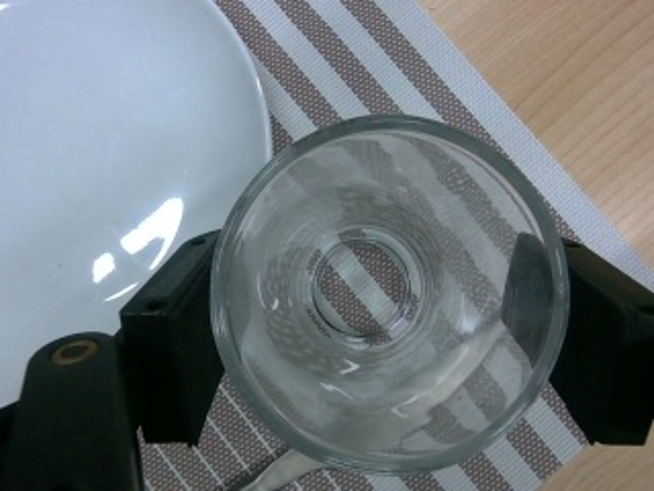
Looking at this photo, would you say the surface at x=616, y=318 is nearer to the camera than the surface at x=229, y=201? yes
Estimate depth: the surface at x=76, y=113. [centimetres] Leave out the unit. 20.2
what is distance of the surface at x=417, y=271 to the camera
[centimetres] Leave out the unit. 16.8
